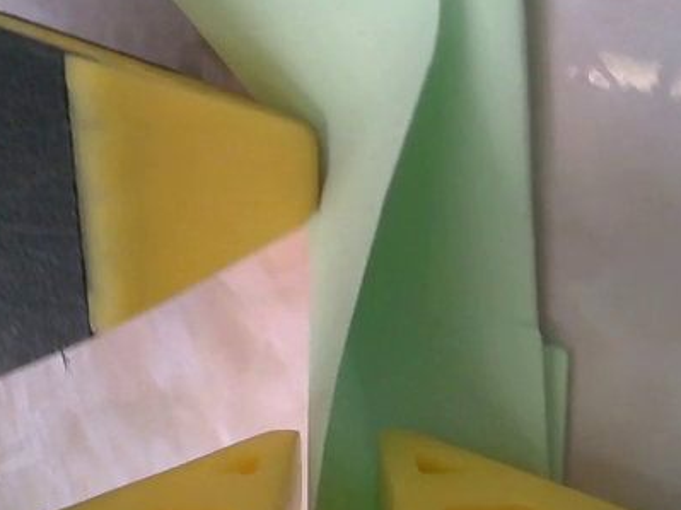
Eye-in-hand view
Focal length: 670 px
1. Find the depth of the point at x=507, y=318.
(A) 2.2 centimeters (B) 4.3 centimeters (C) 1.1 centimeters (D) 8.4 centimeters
D
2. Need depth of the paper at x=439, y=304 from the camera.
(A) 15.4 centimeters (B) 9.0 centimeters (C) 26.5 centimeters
B
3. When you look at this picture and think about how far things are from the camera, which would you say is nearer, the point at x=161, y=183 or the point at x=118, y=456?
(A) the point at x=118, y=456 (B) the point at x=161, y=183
B
